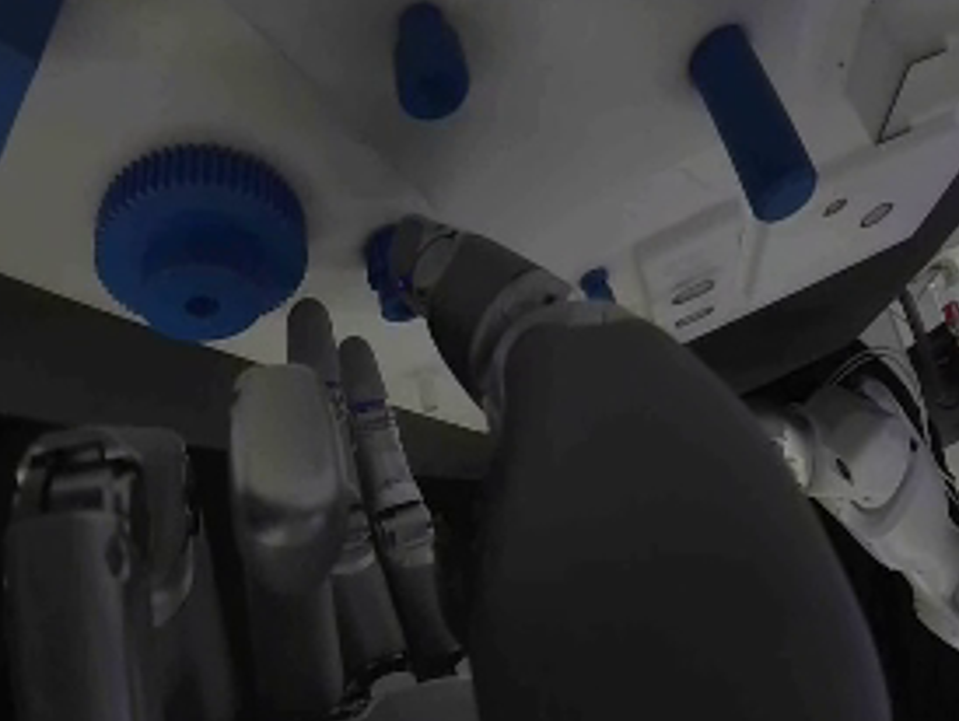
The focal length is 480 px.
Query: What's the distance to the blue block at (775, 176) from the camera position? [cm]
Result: Around 8.8 cm.
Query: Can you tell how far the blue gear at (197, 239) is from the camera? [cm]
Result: Around 10.6 cm.
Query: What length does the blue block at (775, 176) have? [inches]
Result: Around 1.6 in.
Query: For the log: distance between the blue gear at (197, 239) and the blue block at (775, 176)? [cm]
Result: Around 13.8 cm.
